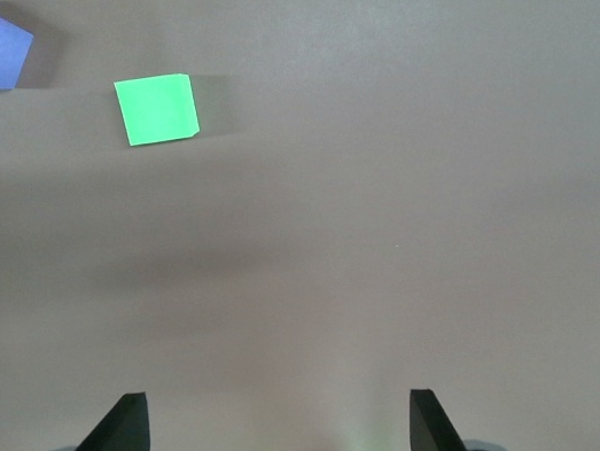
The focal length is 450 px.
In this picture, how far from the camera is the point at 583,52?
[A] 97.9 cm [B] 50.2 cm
B
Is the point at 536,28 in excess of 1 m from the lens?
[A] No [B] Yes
A
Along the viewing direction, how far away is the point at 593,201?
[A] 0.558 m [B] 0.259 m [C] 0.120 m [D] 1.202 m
A
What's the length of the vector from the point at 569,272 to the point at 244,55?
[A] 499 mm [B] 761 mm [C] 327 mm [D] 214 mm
A
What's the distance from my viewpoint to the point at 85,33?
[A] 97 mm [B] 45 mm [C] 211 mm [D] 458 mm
D
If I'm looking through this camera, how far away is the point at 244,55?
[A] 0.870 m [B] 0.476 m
B
